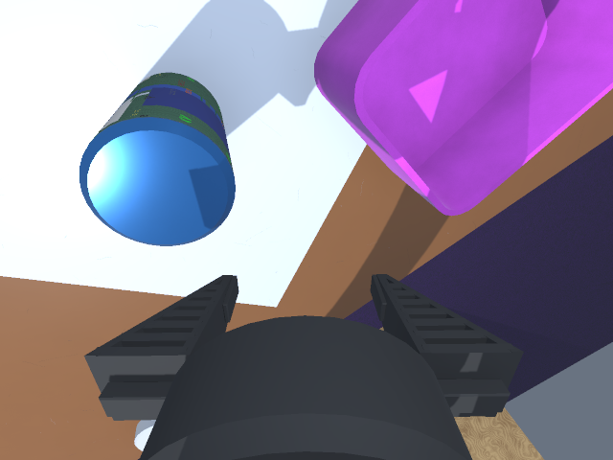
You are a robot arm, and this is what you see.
Query: From pixel (x=377, y=321), how far is pixel (x=124, y=329), in inches? Just the number.
Result: 66.8
Query: Depth to the bin at pixel (x=465, y=84), please. [inches] Just the number.
Result: 11.1
Query: I want to know how far the can at pixel (x=161, y=164) is from the camera. [inches] Just the number.
Result: 5.2
Query: Could you check which is nearer to the camera, pixel (x=377, y=321) or pixel (x=124, y=329)?
Result: pixel (x=124, y=329)
